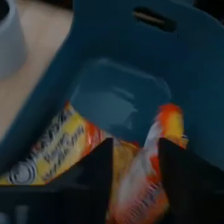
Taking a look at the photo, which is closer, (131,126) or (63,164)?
(63,164)

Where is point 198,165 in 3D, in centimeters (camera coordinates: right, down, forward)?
(3.1, 1.9, 7.1)

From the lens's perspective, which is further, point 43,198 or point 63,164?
point 63,164

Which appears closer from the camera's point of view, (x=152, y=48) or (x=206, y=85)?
(x=206, y=85)

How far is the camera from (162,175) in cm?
9.6

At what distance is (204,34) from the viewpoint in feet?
0.77

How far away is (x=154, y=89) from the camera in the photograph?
1.004 ft

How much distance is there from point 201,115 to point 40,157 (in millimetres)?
174

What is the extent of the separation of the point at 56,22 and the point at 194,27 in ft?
0.73

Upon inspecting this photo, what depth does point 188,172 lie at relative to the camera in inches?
2.71

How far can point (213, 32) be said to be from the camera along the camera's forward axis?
224 mm

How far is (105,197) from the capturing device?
7.9 cm

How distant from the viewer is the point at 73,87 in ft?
0.92

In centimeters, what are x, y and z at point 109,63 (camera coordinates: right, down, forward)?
(-0.4, -7.5, 31.2)

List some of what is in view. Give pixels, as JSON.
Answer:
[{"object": "orange-yellow noodle packet", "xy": [152, 163]}]

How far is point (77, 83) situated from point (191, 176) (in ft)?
0.79

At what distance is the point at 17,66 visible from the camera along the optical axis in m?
0.28

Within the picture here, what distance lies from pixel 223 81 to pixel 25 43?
262mm
